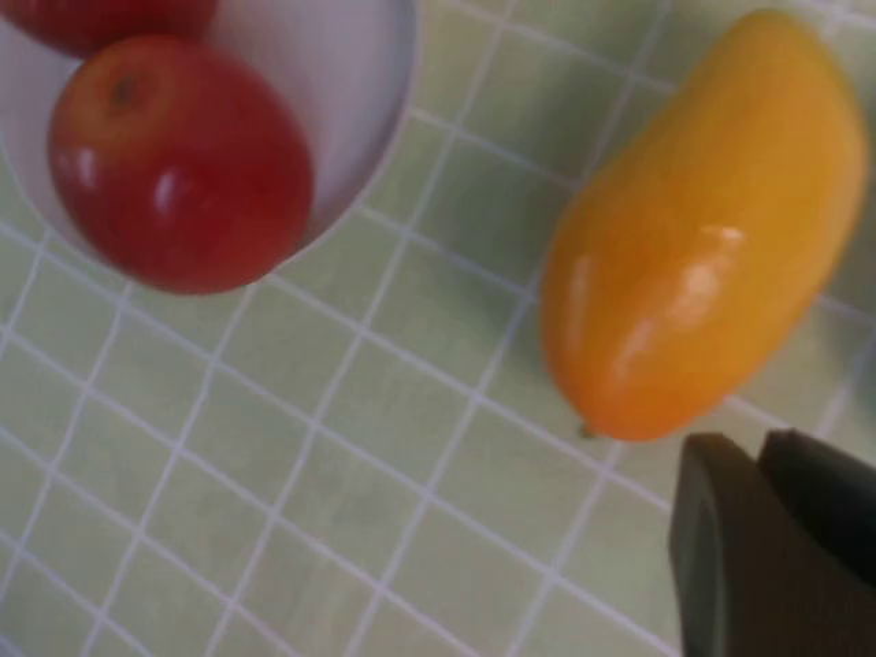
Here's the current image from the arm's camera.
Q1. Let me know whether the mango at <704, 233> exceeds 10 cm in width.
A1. No

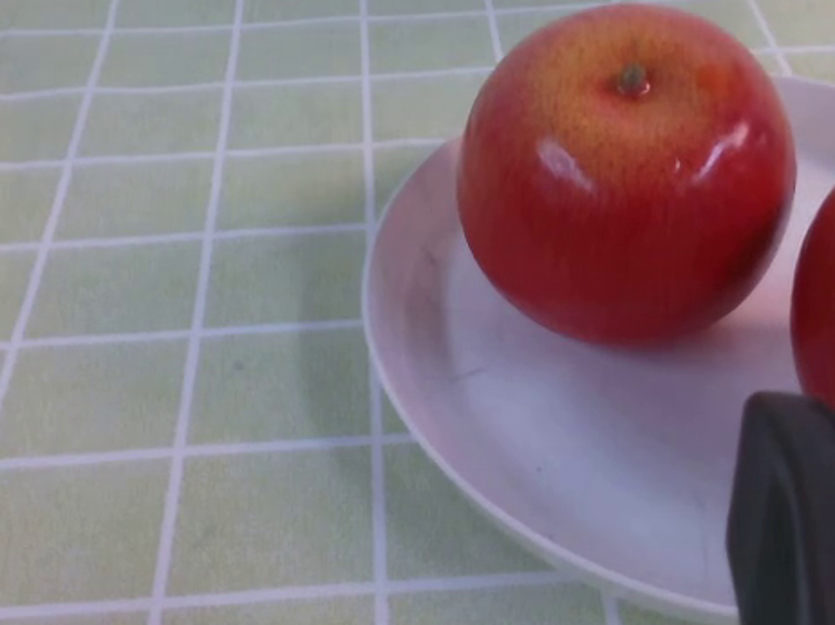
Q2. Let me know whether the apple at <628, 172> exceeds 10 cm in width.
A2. No

